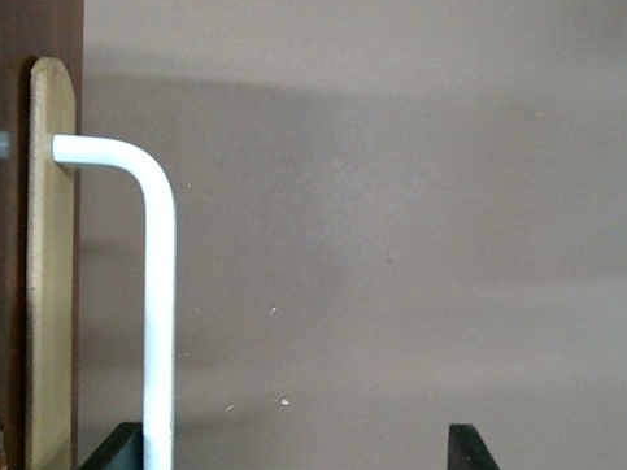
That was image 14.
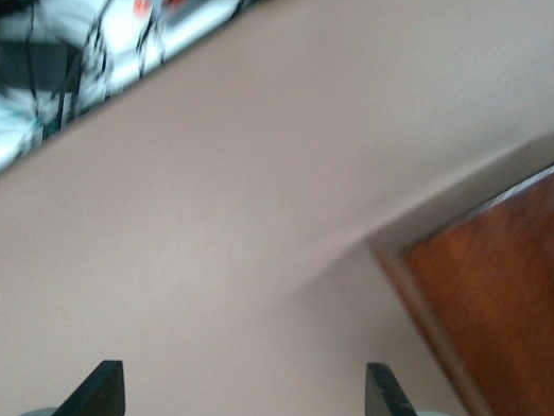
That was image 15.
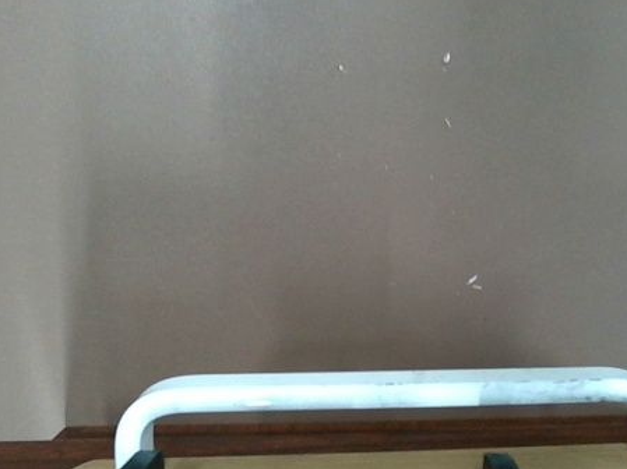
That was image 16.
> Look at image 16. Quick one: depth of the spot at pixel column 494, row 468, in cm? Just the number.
13.2
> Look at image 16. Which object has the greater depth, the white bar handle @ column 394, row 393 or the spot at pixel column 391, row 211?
spot at pixel column 391, row 211
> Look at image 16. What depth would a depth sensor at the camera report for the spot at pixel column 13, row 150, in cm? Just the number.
29.4
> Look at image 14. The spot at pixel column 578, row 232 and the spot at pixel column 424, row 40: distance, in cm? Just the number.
15.8
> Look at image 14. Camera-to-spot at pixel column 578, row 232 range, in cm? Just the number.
32.2
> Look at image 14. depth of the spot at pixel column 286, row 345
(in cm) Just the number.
29.3
